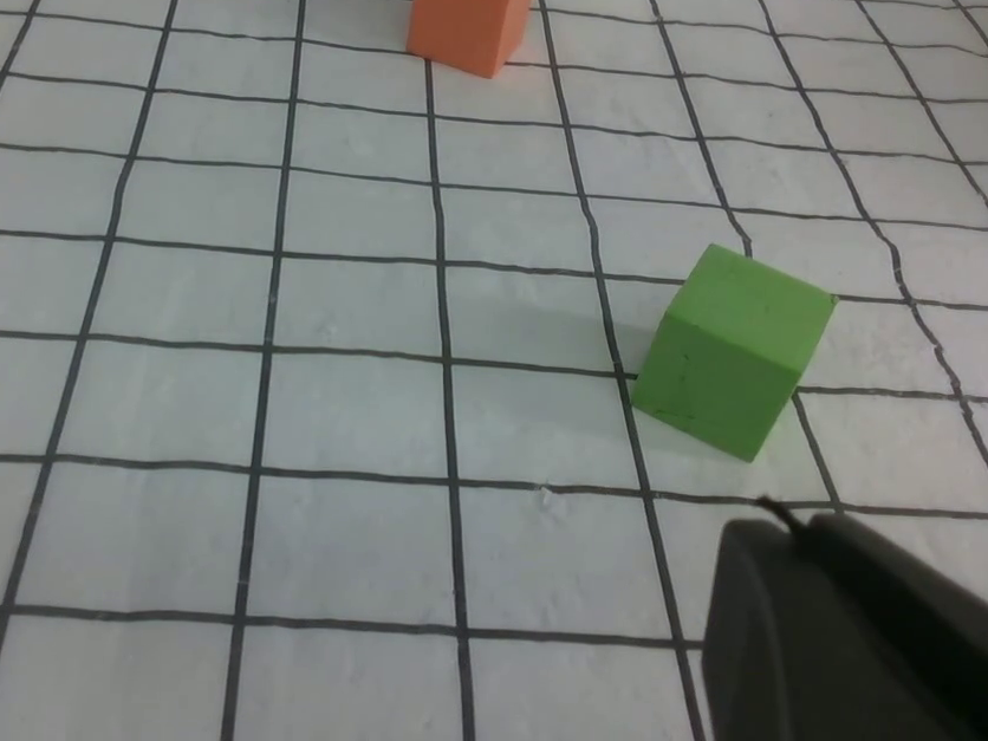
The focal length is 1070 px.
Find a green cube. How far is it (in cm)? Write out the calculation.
Pixel: (733, 352)
Opposite edges: (690, 434), (770, 267)
Apparent span = √((770 − 690)² + (434 − 267)²) = 185 px
Physical span ≈ 4.8 cm
Distance from the camera = focal length × physical span / apparent span = 1070 × 4.8 / 185 = 27.8 cm
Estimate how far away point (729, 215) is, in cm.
36.5
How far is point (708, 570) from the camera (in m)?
0.26
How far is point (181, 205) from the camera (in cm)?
33.3
